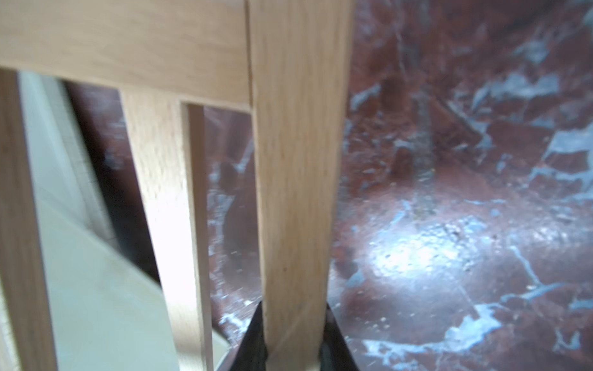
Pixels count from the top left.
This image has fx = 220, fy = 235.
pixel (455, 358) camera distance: 12.8 cm
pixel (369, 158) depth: 11.1 cm
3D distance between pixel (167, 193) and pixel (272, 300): 4.7 cm
